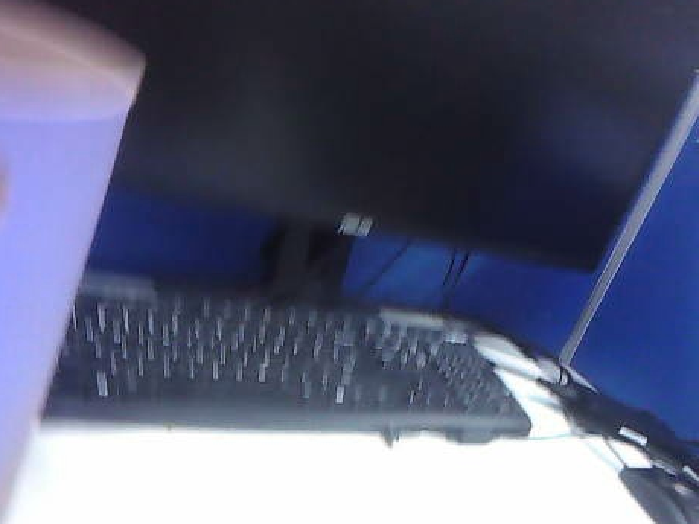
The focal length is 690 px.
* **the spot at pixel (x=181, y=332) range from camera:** 55.0 centimetres
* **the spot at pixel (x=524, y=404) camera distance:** 70.3 centimetres
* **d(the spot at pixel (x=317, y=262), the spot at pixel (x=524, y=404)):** 25.8 centimetres
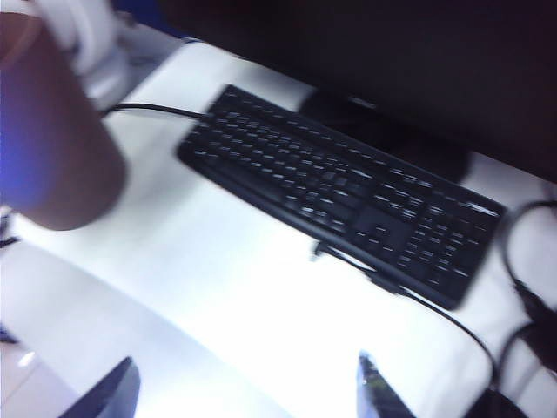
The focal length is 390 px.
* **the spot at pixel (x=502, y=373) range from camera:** 43.0 centimetres
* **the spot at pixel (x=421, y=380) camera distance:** 43.6 centimetres
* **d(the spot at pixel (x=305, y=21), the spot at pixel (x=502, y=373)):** 43.2 centimetres
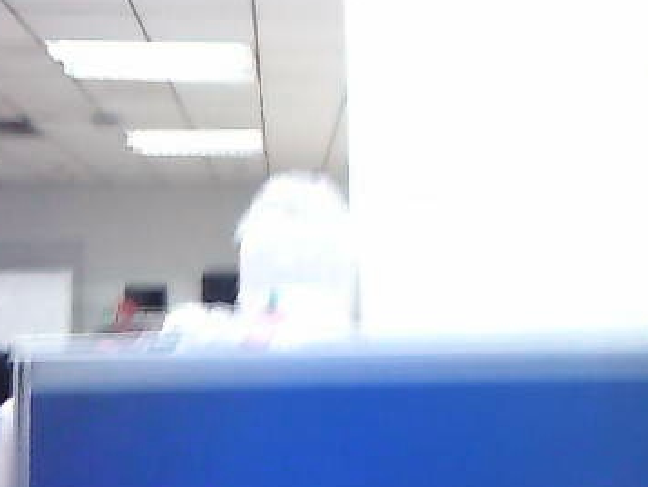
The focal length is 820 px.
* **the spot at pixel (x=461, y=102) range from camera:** 163.3 centimetres
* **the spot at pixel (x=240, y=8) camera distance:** 379.4 centimetres
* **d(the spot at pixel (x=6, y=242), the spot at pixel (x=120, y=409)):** 491.5 centimetres
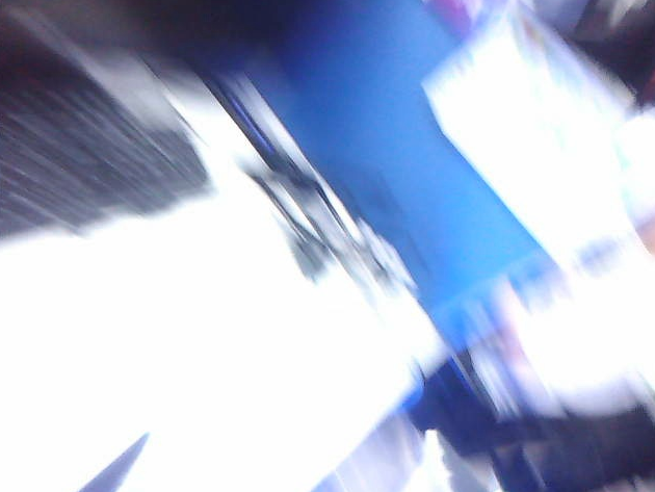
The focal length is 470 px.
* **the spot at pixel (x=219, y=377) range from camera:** 48.5 centimetres
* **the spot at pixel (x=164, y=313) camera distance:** 49.2 centimetres
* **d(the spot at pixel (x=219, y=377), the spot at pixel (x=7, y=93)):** 36.3 centimetres
